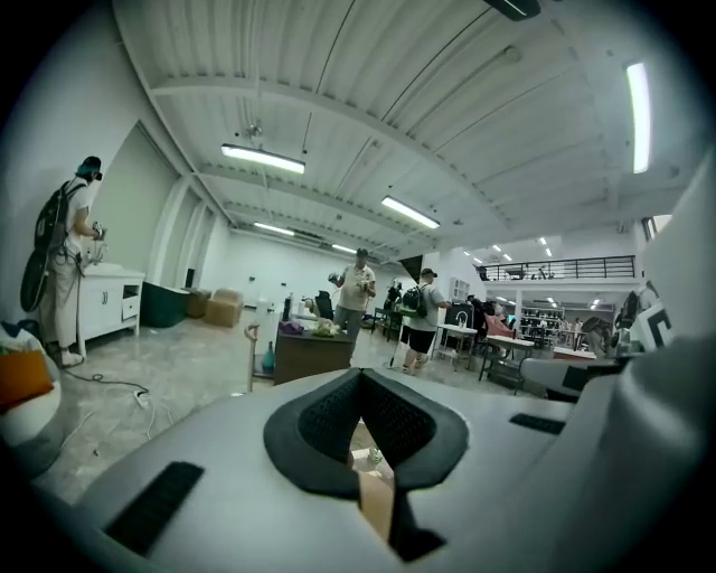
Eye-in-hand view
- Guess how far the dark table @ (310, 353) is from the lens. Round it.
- 1.0 m
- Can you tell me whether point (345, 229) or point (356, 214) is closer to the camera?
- point (356, 214)
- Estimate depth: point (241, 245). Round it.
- 4.4 m
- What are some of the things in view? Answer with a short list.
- People, tables, a white cabinet, cardboard boxes, ceiling lights, a railing
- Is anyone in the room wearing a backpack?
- Yes, someone is.
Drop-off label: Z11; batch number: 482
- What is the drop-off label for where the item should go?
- Z11
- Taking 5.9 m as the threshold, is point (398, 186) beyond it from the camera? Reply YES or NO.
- NO
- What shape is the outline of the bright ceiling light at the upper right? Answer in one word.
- Rectangular
